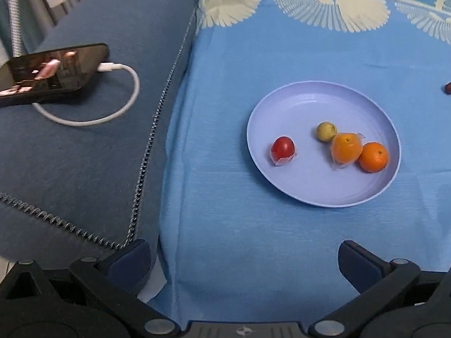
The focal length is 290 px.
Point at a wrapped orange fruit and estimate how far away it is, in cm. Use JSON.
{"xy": [346, 147], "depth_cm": 32.4}
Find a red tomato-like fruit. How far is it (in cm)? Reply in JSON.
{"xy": [282, 147], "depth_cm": 33.5}
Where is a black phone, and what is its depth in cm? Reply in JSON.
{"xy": [47, 75], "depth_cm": 22.8}
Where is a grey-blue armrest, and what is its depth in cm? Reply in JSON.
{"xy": [100, 146], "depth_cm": 24.1}
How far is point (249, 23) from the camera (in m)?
0.535
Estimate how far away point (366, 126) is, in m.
0.371
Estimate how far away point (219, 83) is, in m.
0.440
